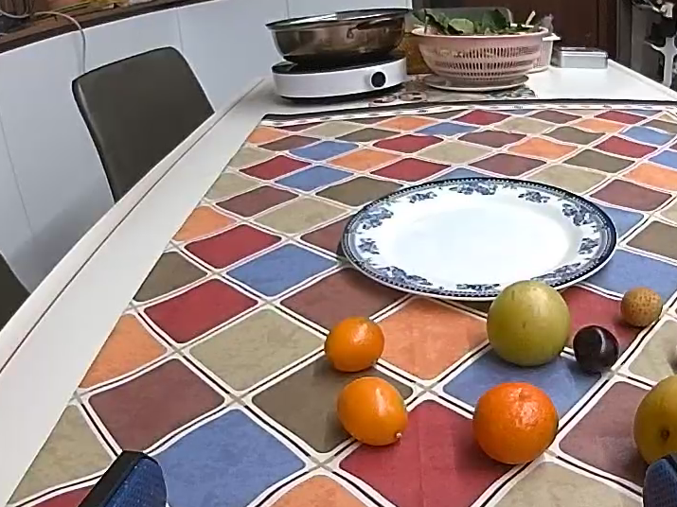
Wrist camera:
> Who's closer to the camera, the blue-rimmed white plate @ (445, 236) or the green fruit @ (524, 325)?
The green fruit
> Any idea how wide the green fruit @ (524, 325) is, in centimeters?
4.7cm
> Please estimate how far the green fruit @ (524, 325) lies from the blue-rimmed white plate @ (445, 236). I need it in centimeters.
17.7cm
